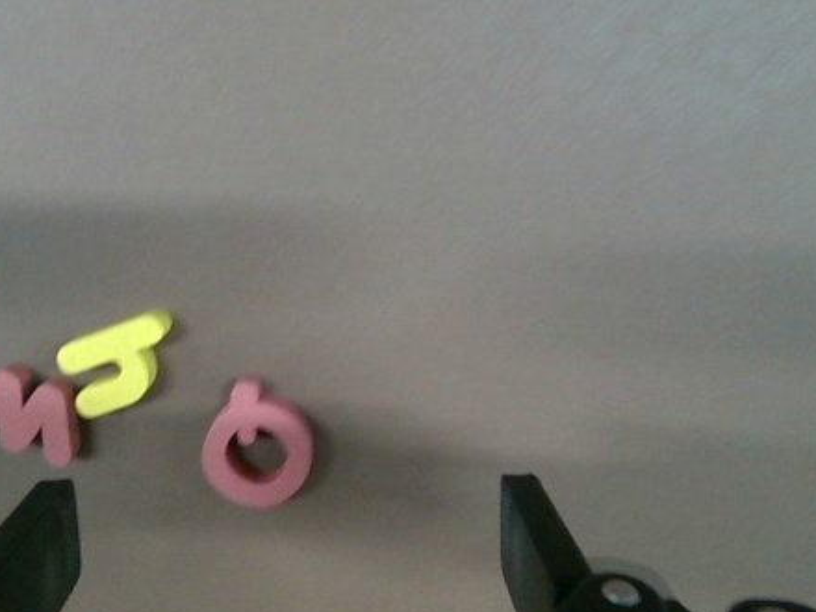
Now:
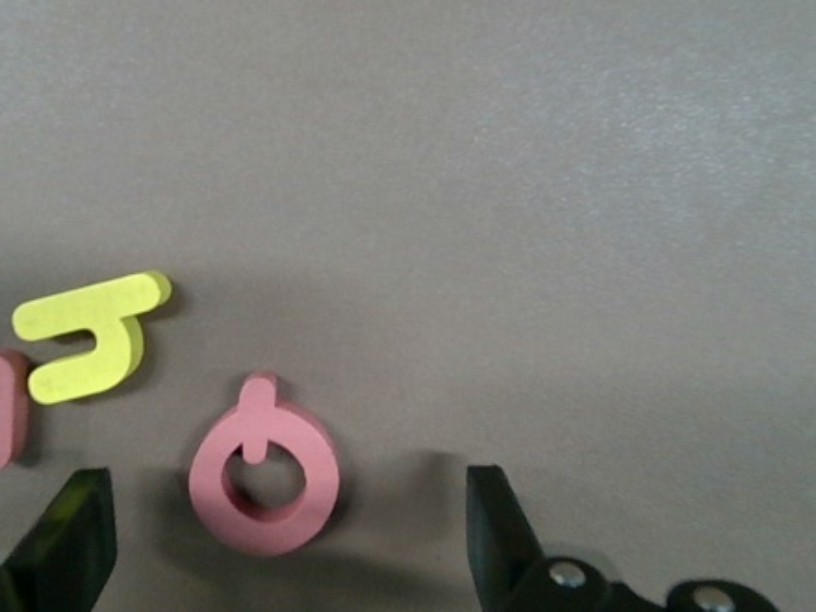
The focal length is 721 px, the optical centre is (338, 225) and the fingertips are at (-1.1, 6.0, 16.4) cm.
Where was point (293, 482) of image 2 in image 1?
[279, 453]
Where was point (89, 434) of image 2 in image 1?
[127, 432]
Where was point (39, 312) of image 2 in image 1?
[76, 351]
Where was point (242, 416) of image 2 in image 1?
[234, 411]
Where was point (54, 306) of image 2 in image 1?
[86, 346]
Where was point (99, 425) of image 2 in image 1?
[133, 424]
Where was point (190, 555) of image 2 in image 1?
[209, 508]
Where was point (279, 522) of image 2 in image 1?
[270, 482]
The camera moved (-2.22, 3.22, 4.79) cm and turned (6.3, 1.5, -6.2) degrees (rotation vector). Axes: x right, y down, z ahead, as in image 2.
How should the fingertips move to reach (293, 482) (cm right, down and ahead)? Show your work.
Same point in image 1: (279, 453)
Lens distortion: small
Without the rotation = (279, 453) rotated by (-6.3, -1.5, 6.2) degrees = (227, 535)
Disparity in x = 227 - 293 = -66 px
Pixels from centre = 227 - 338 = -111 px
Depth = (focal length · move right - pixels from centre · move ahead) / disparity = (721 · (-2.22) - (-111) · 4.79) / (-66) = (-1600.62 - (-531.69)) / (-66) = -1068.93 / (-66) = 16.2 cm
Right of the camera = (x - centre x) · depth / focal length = (293 - 338) · 16.2 / 721 = -1.0 cm
Down from the camera = (y - centre y) · depth / focal length = (482 - 225) · 16.2 / 721 = 5.8 cm
Offset = (right, down, depth) - fingertips = (-1.0, 5.8, 16.2) - (-1.1, 6.0, 16.4) = (0.1, -0.2, -0.2) cm
Would closing now pinch that exact spot? yes
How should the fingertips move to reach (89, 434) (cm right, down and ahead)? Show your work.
Same point in image 1: (127, 432)
Lens distortion: small
Without the rotation = (127, 432) rotated by (-6.3, -1.5, 6.2) degrees = (71, 496)
Disparity in y = 496 - 434 = 62 px
Pixels from centre = 496 - 225 = 271 px
Depth = (focal length · move down - pixels from centre · move ahead) / disparity = (721 · 3.22 - 271 · 4.79) / 62 = (2321.62 - 1298.09) / 62 = 1023.53 / 62 = 16.5 cm
Right of the camera = (x - centre x) · depth / focal length = (89 - 338) · 16.5 / 721 = -5.7 cm
Down from the camera = (y - centre y) · depth / focal length = (434 - 225) · 16.5 / 721 = 4.8 cm
Offset = (right, down, depth) - fingertips = (-5.7, 4.8, 16.5) - (-1.1, 6.0, 16.4) = (-4.6, -1.2, 0.1) cm
Would closing now pinch that exact spot? maybe
